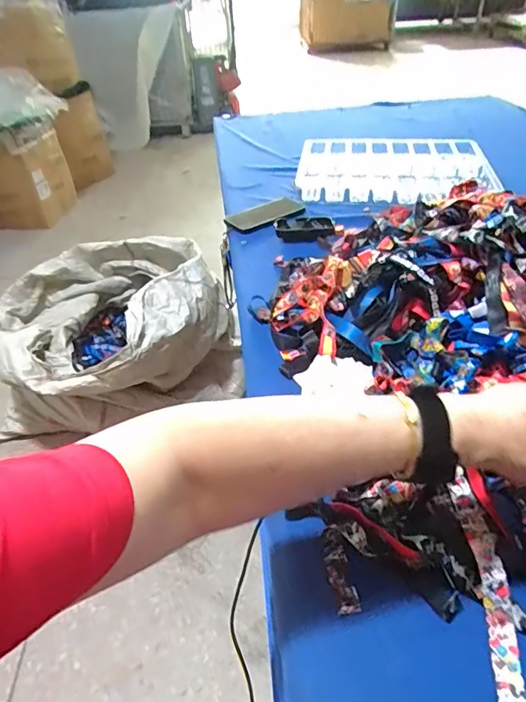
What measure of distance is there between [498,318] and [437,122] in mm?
1273

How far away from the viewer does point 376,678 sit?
367 millimetres

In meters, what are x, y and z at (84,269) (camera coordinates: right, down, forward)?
(-0.606, -0.275, 1.610)

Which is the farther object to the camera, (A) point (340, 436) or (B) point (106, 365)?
(B) point (106, 365)

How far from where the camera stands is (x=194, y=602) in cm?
111.5

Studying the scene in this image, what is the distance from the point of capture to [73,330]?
1484 millimetres

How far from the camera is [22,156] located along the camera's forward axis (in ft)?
7.965

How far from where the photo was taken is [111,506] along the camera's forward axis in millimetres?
259

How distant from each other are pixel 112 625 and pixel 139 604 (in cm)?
7.8

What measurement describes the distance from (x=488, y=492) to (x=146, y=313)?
96.6 centimetres

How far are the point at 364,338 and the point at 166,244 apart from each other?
3.360ft

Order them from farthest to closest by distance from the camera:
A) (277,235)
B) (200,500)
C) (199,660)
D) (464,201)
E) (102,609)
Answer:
(102,609), (199,660), (277,235), (464,201), (200,500)

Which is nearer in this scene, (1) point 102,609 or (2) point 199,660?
(2) point 199,660

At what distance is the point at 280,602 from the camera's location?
0.404 m

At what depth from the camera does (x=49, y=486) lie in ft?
0.814

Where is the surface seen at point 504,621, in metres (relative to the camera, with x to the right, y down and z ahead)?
(0.192, 0.214, 0.376)

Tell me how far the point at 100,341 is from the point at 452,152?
1130mm

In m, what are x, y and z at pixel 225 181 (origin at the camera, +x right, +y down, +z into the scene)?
(-0.093, -0.416, 1.162)

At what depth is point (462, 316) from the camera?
565mm

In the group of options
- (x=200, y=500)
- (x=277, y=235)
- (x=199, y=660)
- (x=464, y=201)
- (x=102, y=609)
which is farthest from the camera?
(x=102, y=609)

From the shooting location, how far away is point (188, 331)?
127.0 cm

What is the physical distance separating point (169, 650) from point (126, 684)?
3.96 inches
